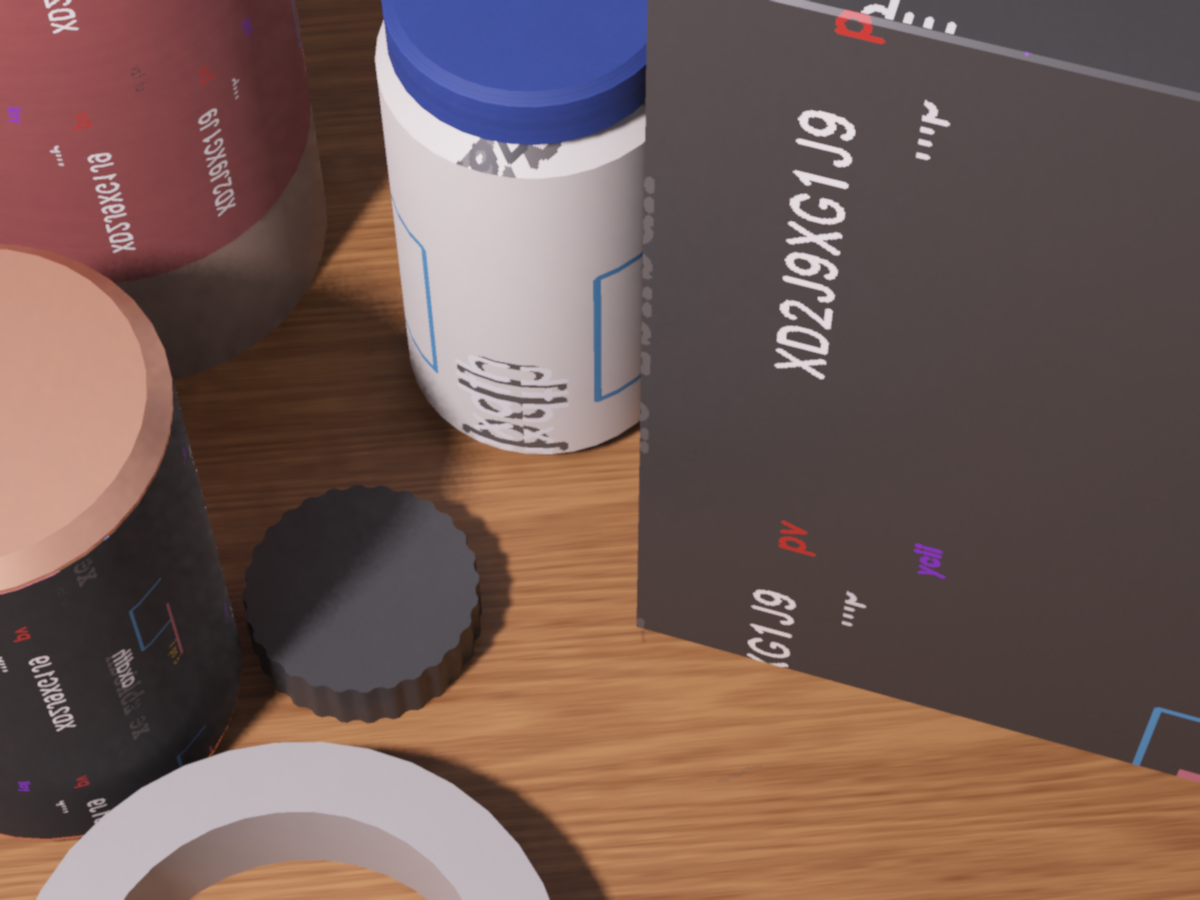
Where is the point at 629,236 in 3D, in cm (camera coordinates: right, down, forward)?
(0.6, -4.2, 52.1)

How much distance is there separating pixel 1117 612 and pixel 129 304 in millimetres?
191

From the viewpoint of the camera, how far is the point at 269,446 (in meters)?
0.59

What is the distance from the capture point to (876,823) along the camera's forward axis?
0.54 metres

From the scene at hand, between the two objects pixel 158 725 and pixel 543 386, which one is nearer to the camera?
pixel 158 725

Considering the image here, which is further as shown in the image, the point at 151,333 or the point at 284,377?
the point at 284,377

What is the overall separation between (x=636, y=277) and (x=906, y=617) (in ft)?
0.28

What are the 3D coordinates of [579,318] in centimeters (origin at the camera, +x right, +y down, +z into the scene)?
(-0.4, -2.7, 53.6)

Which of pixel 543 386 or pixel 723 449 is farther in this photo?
pixel 543 386

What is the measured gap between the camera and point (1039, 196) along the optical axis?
15.84 inches

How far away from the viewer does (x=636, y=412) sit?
57.9 centimetres

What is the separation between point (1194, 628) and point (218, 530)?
0.691ft

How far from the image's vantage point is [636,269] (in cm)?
53.2

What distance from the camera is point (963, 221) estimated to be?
0.41m

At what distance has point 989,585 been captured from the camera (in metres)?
0.50

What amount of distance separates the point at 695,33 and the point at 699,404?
0.332ft

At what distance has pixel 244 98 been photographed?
53.7 centimetres
